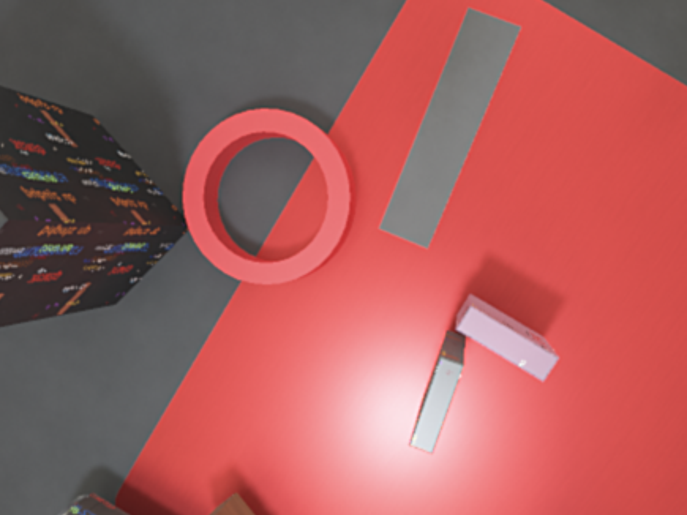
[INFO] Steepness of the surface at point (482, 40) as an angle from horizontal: 0 degrees
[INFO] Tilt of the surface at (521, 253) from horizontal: 0 degrees
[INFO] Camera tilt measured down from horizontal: 80 degrees
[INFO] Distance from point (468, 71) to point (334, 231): 5 in
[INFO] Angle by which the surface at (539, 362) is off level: 0 degrees
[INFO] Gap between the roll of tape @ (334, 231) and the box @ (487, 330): 3 in
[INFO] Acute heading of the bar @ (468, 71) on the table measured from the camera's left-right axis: 68 degrees
